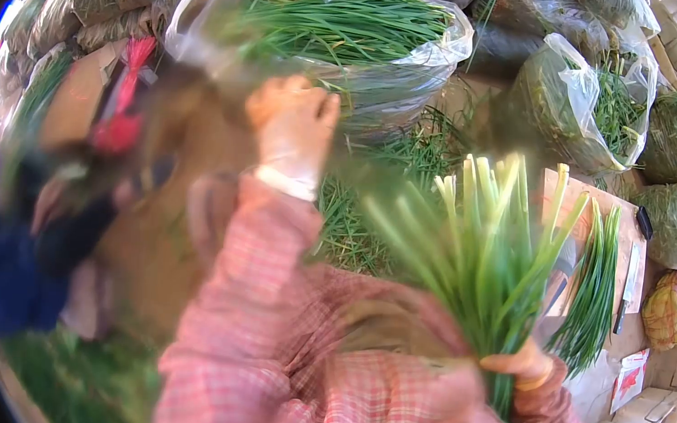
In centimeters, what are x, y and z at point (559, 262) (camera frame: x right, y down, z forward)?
(47.6, 11.5, 46.2)

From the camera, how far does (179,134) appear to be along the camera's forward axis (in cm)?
80.8

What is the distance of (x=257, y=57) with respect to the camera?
471 millimetres

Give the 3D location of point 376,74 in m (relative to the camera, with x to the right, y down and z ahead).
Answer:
(0.068, -0.280, 0.518)

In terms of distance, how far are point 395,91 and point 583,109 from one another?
17.16 inches

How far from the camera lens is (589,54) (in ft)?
2.007

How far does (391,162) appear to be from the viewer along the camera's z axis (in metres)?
0.762

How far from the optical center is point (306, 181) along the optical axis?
250 mm

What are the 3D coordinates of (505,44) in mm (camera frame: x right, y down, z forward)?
(555, -594, 714)

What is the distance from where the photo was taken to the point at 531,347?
250 mm

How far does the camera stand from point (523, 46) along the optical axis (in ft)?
2.260

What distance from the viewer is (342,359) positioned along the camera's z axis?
0.284 m

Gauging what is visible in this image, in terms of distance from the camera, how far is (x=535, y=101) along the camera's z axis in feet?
1.879
